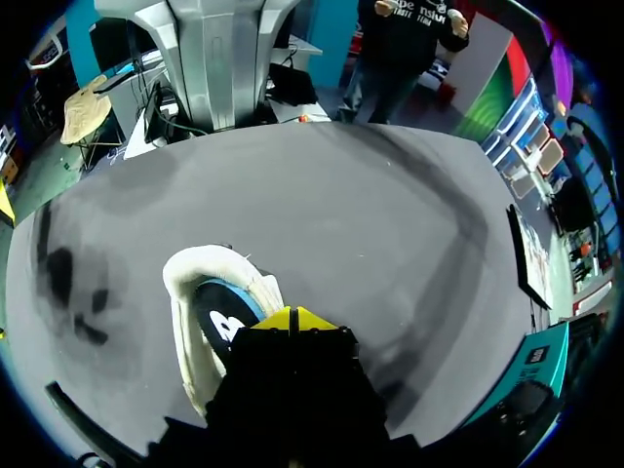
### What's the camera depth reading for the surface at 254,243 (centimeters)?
22.7

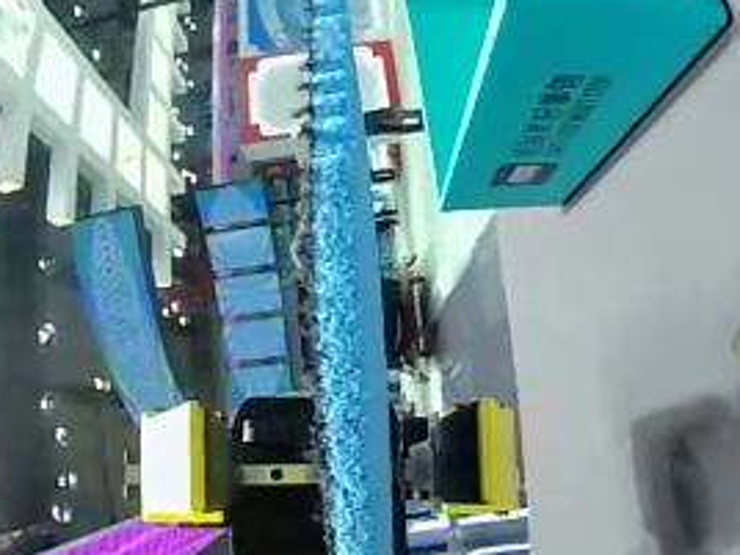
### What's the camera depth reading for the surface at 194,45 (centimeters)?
838.0

